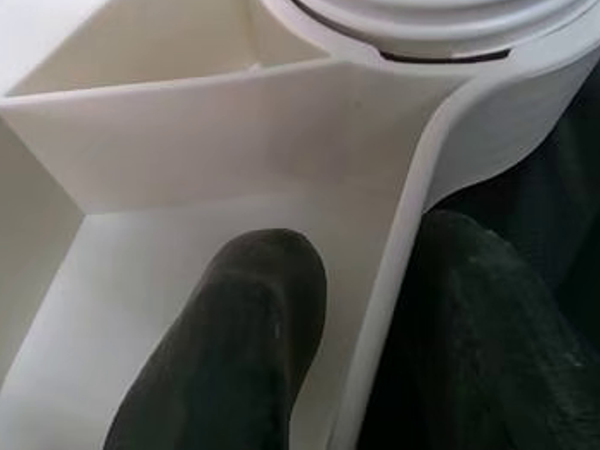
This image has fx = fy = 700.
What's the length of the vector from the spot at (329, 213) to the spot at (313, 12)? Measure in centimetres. ~4.1 centimeters
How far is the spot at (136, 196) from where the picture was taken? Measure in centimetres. 13.0 centimeters from the camera.
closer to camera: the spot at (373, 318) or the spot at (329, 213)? The spot at (373, 318) is the nearer one.
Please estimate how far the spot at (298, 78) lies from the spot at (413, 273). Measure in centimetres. 3.1 centimeters or so.
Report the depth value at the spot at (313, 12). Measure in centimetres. About 9.2 centimeters.
